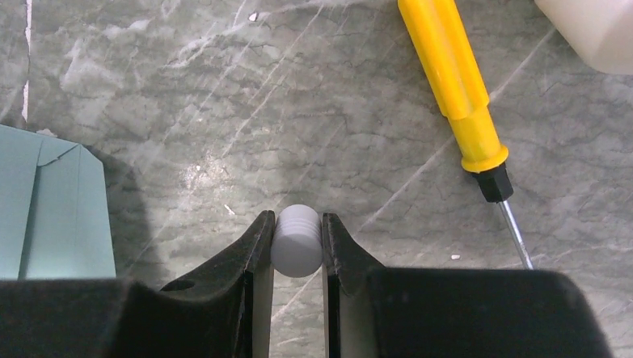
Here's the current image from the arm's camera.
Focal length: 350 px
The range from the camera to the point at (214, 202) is 16.7 centimeters.
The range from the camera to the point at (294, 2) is 13.8 centimeters.
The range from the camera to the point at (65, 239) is 16.7 centimeters.
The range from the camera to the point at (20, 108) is 14.9 centimeters.
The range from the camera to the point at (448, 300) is 3.2 centimeters.
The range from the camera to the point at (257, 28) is 14.1 centimeters.
